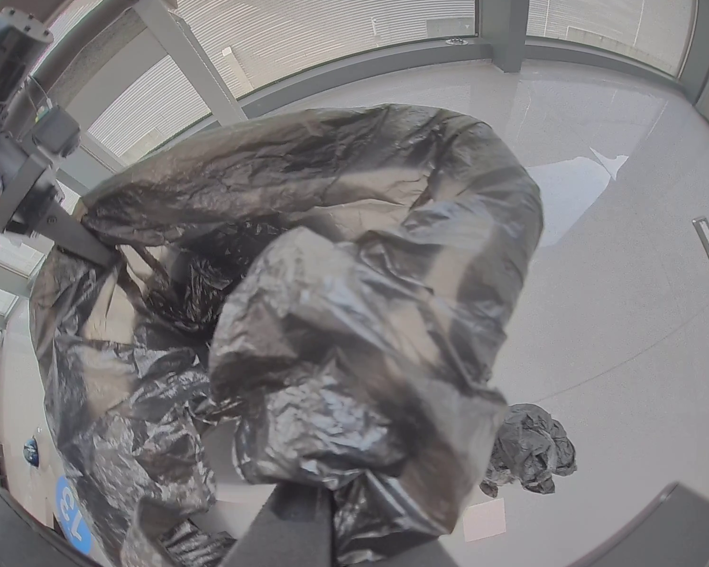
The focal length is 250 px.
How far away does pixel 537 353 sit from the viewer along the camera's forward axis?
0.934 ft

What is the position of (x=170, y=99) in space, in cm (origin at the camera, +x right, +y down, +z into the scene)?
(-59.4, -62.9, 56.6)

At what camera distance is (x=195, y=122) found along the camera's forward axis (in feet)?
2.164

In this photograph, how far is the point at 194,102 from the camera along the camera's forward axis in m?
0.609

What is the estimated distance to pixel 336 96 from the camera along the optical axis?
0.617 meters

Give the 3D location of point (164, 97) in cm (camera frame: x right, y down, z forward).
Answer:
(-61.0, -63.2, 55.0)

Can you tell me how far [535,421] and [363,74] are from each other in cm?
87.8

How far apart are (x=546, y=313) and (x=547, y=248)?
10.9 centimetres

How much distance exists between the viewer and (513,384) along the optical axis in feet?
0.913

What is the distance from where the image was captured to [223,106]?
8.68 inches

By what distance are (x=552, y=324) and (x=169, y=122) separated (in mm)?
1172

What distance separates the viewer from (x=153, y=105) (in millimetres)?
553

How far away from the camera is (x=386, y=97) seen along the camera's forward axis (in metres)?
0.568

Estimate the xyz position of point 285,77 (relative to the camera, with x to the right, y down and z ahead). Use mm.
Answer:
(-204, -662, 629)

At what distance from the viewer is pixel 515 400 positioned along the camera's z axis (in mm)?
270
